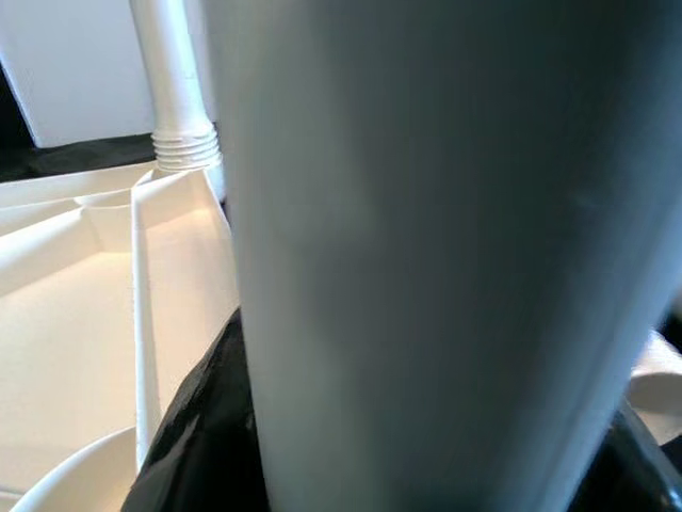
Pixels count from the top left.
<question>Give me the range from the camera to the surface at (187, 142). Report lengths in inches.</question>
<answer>The camera is 13.8in from the surface at (187, 142).</answer>
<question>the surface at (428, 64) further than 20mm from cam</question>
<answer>Yep.</answer>
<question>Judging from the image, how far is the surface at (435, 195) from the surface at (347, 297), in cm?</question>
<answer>About 1.8cm apart.</answer>
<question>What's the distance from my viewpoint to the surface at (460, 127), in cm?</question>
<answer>Roughly 4.6cm.</answer>
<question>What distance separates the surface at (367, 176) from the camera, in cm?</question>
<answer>I'd say 5.3cm.</answer>
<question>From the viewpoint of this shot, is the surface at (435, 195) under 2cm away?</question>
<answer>Nope.</answer>
